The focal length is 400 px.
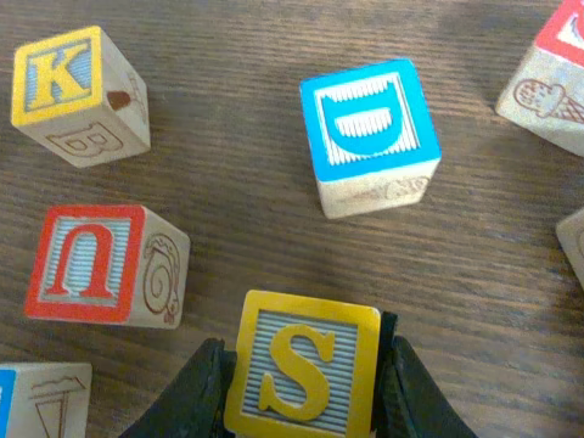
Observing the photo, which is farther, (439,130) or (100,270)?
(439,130)

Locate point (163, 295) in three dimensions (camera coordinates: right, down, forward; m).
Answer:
(-0.036, 0.021, 0.110)

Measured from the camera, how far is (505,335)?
0.357ft

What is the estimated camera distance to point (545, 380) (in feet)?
0.342

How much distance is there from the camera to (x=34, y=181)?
5.76 inches

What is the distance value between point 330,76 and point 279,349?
0.232 feet

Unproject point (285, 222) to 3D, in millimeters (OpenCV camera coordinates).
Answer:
(-2, 1, 128)

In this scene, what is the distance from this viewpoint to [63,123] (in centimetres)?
11.9

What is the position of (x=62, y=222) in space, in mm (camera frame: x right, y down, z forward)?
(-62, 1, 104)

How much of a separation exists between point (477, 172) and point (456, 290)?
3.8 cm

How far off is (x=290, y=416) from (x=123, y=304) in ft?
0.158

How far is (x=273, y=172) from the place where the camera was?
5.27 inches

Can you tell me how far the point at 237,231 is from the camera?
12.9cm

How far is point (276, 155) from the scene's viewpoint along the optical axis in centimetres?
13.6

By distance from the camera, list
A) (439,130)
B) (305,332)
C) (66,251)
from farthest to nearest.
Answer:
(439,130), (66,251), (305,332)

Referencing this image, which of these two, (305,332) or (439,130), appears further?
(439,130)

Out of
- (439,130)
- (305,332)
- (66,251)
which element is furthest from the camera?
(439,130)

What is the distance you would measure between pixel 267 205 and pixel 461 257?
0.062 m

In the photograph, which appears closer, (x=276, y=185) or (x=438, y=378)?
(x=438, y=378)

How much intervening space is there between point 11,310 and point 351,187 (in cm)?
12.1

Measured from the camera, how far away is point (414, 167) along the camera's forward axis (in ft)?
0.317

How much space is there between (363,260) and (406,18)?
0.092m

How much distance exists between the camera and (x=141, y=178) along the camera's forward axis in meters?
0.140
